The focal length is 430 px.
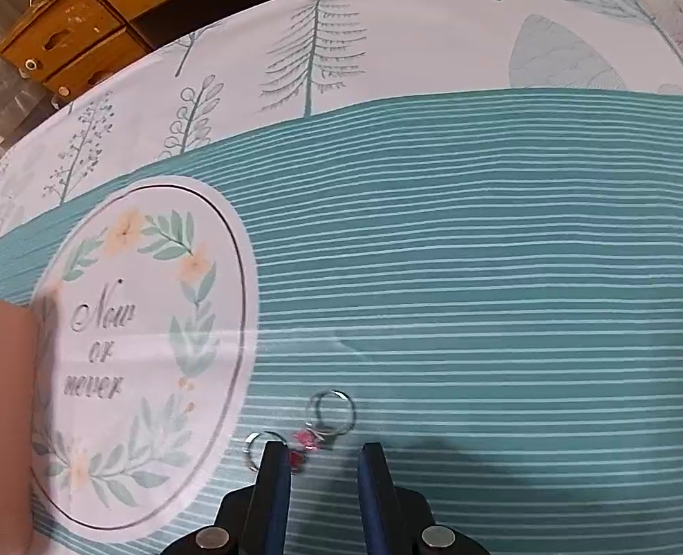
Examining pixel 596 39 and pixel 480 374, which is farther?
pixel 596 39

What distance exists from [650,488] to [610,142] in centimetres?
13.6

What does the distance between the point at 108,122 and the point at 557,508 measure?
37.9 centimetres

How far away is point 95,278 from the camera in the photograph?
0.723 feet

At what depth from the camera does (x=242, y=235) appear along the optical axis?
19.0cm

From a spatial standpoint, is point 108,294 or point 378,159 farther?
point 108,294

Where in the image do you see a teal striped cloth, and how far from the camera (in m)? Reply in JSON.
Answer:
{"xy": [509, 260], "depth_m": 0.145}

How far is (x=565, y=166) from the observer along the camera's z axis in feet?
0.499

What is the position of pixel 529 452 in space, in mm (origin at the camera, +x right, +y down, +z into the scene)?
(61, 53, 117)

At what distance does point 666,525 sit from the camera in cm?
9.0

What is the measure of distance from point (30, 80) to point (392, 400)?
126.7cm

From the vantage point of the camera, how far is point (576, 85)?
6.53 inches

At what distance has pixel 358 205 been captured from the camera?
17.5cm

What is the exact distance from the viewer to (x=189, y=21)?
0.715m

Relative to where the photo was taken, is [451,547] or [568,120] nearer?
[451,547]

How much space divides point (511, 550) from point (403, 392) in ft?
0.215

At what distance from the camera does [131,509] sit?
0.507 feet

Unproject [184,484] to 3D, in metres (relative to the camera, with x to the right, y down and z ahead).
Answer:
(-0.066, 0.084, 0.151)
